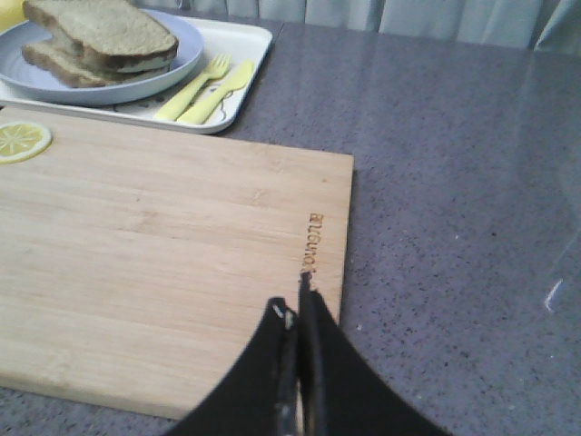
**Question:** Next: depth of the spot at column 152, row 371 minus depth of the spot at column 274, row 393.
[A] 166 mm
[B] 83 mm
[C] 334 mm
[D] 41 mm
**Answer:** A

**Question:** please estimate depth for the spot at column 471, row 421
[A] 130 mm
[B] 246 mm
**Answer:** B

**Question:** In this image, which is closer: the spot at column 560, row 26 or the spot at column 145, row 197?
[A] the spot at column 145, row 197
[B] the spot at column 560, row 26
**Answer:** A

**Question:** Which has the larger distance to the camera, the spot at column 187, row 49 or the spot at column 288, row 200?
[A] the spot at column 288, row 200
[B] the spot at column 187, row 49
**Answer:** B

**Question:** In three-dimensional space, how far apart are the spot at column 560, row 26 and the spot at column 187, row 49?
[A] 966 mm
[B] 541 mm
**Answer:** B

**Question:** I need the actual distance from the spot at column 471, row 421 to the spot at column 288, row 200, not the on-screen one.
[A] 264 mm
[B] 134 mm
[C] 96 mm
[D] 188 mm
**Answer:** D

